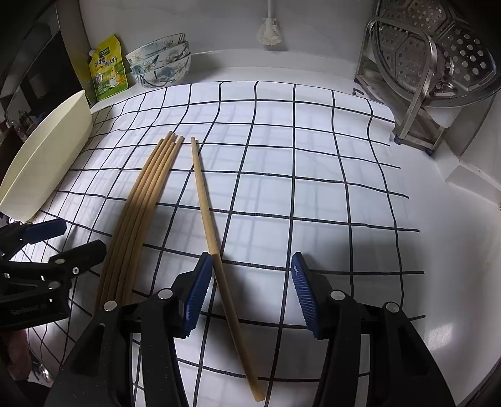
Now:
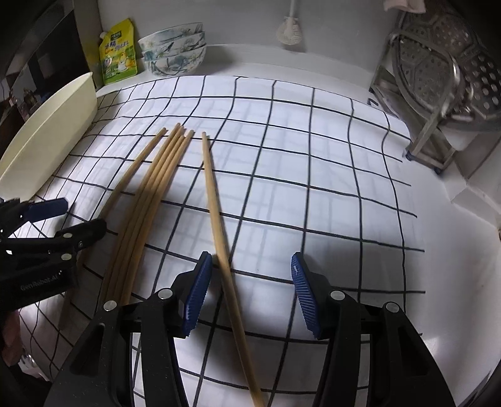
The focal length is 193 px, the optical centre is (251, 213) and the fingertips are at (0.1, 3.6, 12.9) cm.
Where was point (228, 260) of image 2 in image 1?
[220, 252]
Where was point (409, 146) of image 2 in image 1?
[395, 130]
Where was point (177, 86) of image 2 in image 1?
[166, 96]
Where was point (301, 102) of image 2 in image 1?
[283, 99]
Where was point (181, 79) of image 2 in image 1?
[169, 89]
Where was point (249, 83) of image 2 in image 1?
[233, 86]
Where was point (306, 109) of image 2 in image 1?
[289, 105]
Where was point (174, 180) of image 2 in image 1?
[167, 183]
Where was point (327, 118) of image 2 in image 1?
[310, 112]
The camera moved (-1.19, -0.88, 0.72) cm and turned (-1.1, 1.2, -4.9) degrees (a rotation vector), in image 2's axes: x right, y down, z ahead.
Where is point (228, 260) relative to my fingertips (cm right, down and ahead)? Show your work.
Match in image 1: (220, 252)
Lens distortion: small
Corrected for the turn = (220, 252) rotated by (1.1, -1.2, 4.9) degrees = (213, 245)
Disparity in x = 213 − 228 = -15 px
Pixels from centre = 213 − 251 = -38 px
Depth = (focal length × move right − pixels from centre × move ahead) / disparity = (193 × (-1.19) − (-38) × 0.72) / (-15) = (-229.67 − (-27.36)) / (-15) = -202.31 / (-15) = 13.5 cm
Right of the camera = (x − centre x) × depth / focal length = (228 − 251) × 13.5 / 193 = -1.6 cm
Down from the camera = (y − centre y) × depth / focal length = (260 − 213) × 13.5 / 193 = 3.3 cm
From the fingertips = (right, down, depth) − fingertips = (-1.6, 3.3, 13.5) − (0.1, 3.6, 12.9) = (-1.7, -0.3, 0.6) cm
If I closed now, would that point be between the fingertips? maybe
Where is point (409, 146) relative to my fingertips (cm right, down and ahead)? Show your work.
Match in image 1: (395, 130)
Lens distortion: too large to triangulate
Estimated depth ≈ 17.4 cm
Right of the camera ≈ 20.1 cm
Down from the camera ≈ -8.6 cm
From the fingertips = (right, down, depth) − fingertips = (20.1, -8.6, 17.4) − (0.1, 3.6, 12.9) = (20.0, -12.2, 4.5) cm
If I closed now, would that point be between the fingertips? no
